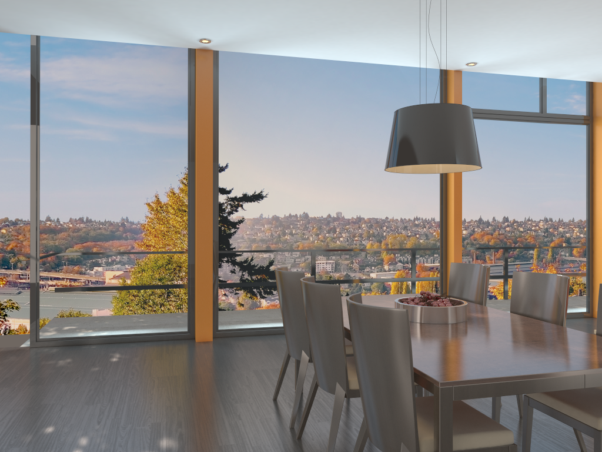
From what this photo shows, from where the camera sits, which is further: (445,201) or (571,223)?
(571,223)

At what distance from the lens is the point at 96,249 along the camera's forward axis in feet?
18.1

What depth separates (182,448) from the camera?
9.72 feet

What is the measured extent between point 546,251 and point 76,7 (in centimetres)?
618

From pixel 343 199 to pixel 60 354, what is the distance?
11.3 ft

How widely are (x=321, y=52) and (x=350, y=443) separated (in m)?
4.14

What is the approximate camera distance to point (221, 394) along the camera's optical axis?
389 cm

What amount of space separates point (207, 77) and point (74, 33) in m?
1.36

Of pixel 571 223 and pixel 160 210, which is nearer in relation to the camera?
pixel 160 210

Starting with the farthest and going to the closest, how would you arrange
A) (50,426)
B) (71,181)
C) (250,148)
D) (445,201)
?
(445,201)
(250,148)
(71,181)
(50,426)

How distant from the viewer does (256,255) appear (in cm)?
596

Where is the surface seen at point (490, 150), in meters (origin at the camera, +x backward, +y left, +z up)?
(-6.73, -2.45, 0.92)

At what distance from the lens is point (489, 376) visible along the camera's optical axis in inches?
76.0

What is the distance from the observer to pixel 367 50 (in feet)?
18.6

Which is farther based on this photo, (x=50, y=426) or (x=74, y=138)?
(x=74, y=138)

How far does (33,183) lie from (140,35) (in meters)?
1.86

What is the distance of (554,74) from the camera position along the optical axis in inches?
258

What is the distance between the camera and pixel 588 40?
5.33 m

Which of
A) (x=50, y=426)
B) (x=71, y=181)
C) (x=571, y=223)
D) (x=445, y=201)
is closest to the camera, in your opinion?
(x=50, y=426)

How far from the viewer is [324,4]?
4.46 metres

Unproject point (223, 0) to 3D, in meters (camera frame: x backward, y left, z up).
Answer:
(-4.38, 0.65, 1.86)

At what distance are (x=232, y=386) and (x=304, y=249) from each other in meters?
2.32

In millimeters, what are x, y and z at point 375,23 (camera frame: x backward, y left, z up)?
(-4892, -698, 1852)
